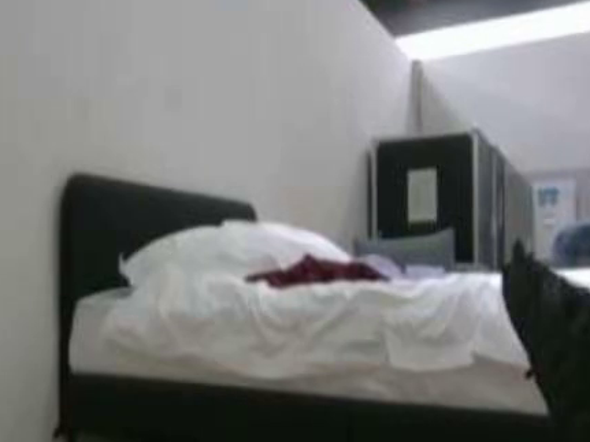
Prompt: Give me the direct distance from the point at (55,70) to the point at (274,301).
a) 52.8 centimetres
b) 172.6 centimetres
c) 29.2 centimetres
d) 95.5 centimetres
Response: d

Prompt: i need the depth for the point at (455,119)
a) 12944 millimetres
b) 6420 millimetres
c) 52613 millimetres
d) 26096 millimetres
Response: b

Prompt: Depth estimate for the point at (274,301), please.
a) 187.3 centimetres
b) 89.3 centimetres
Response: a

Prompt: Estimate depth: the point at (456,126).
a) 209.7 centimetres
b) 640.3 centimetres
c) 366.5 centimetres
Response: b

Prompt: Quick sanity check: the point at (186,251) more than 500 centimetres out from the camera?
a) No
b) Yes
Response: a

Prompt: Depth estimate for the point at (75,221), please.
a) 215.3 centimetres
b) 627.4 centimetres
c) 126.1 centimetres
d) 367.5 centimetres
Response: a

